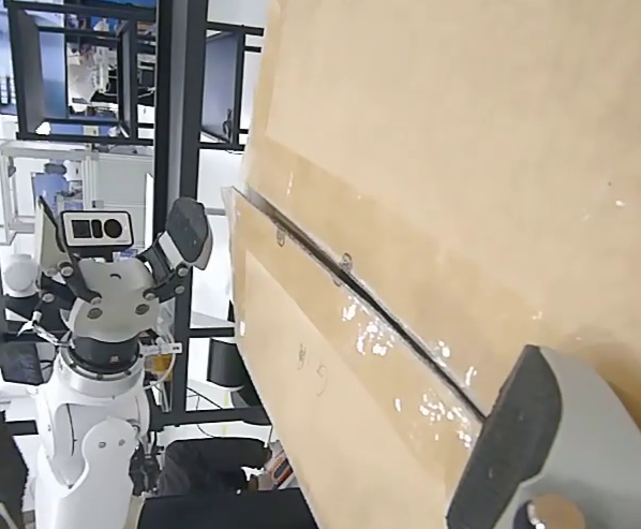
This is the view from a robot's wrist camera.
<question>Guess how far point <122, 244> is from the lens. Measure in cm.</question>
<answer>47.2</answer>
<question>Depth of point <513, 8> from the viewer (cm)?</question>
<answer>12.3</answer>
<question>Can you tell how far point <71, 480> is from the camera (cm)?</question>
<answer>44.8</answer>
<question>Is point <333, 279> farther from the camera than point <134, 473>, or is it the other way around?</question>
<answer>point <134, 473></answer>
